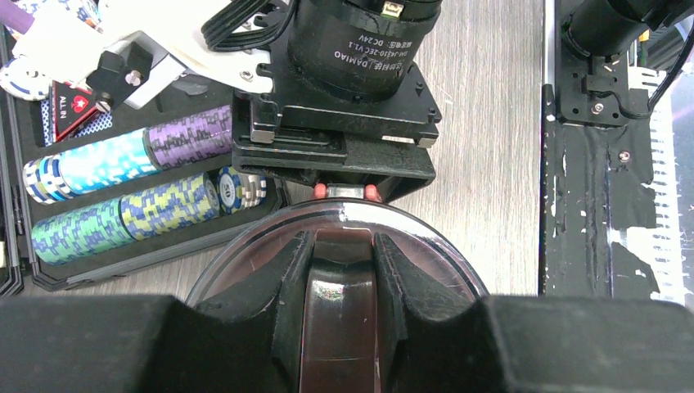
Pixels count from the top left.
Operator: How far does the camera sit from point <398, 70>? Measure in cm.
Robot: 14.9
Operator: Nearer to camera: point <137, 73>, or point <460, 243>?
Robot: point <137, 73>
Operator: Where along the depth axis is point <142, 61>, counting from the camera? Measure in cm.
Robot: 13.4
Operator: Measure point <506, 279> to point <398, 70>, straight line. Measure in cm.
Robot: 25.6
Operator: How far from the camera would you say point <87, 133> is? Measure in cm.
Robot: 30.2
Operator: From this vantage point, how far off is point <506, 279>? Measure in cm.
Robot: 32.9
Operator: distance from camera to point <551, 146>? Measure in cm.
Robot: 35.5
